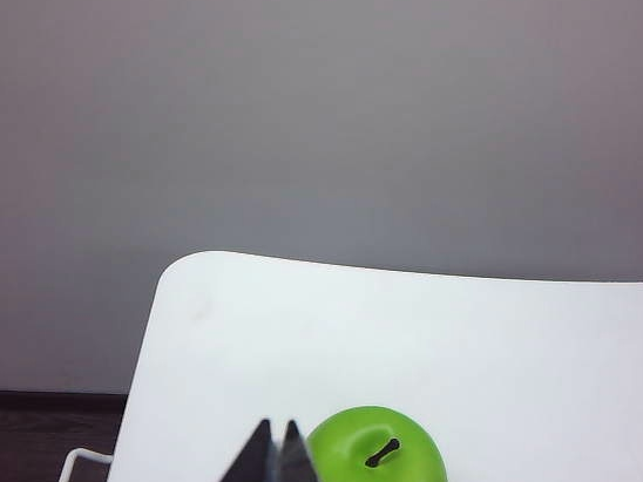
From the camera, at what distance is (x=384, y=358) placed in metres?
0.407

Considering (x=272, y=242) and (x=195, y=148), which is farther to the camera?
(x=272, y=242)

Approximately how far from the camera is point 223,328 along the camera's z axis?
414mm

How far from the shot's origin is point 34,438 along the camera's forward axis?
109.4 centimetres

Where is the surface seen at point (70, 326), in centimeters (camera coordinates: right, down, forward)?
(-45.3, 15.5, 97.8)

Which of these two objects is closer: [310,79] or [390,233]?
[310,79]

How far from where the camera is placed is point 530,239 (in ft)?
2.977

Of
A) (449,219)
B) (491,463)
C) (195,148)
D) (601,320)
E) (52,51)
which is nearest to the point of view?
(491,463)

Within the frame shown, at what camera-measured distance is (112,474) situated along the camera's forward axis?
310 millimetres

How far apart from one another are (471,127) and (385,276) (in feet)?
1.265

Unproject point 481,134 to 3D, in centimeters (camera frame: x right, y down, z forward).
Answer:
(23.8, -15.9, 78.6)

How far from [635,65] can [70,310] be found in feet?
3.210

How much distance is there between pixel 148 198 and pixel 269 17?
0.333 m

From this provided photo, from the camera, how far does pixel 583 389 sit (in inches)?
15.89

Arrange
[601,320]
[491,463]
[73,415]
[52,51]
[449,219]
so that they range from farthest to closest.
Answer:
[73,415] > [449,219] > [52,51] > [601,320] > [491,463]

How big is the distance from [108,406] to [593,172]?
3.369 ft

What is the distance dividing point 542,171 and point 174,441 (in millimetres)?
702

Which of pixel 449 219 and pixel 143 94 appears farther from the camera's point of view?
pixel 449 219

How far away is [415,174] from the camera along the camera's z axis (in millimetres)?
820

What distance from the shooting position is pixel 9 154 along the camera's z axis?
2.518 feet

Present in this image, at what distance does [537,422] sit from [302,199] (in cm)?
53.4

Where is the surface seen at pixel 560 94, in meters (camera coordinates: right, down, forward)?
(0.342, -0.210, 0.757)

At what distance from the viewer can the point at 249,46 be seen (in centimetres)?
69.2
